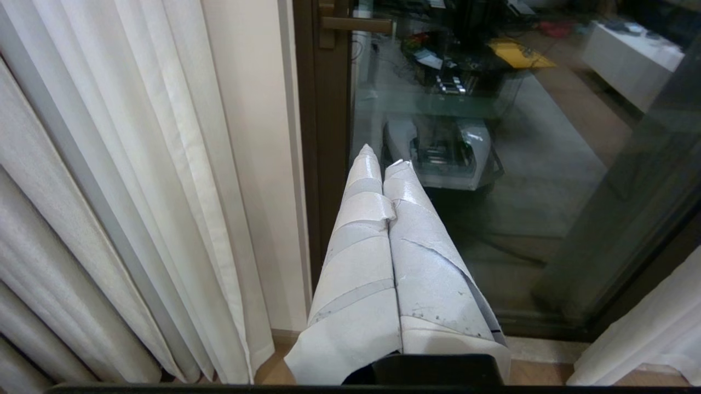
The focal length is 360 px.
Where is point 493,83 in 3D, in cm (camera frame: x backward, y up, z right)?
(-69.5, 24.1, 28.0)

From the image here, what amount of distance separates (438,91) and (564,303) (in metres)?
0.923

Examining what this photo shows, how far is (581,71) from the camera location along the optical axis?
0.667m

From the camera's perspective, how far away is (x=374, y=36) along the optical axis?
64.2 centimetres

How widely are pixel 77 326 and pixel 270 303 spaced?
18.51 inches

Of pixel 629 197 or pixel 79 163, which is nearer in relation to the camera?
pixel 79 163

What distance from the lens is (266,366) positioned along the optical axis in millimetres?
1178

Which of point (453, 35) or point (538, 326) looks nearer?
point (453, 35)

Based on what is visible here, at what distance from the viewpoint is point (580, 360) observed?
1.102 metres

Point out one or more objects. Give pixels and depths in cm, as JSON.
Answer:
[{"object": "brown door handle", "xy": [352, 24], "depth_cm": 57.0}]

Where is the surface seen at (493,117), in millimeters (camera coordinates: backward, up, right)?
(-745, 186, 300)

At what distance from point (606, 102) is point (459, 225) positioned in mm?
432

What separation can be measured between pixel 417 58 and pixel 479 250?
60.6 cm

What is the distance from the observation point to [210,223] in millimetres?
665

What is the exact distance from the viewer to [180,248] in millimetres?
645

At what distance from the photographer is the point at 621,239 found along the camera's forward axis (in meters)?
0.958

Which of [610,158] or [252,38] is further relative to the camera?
[610,158]

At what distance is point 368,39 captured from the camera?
0.648m
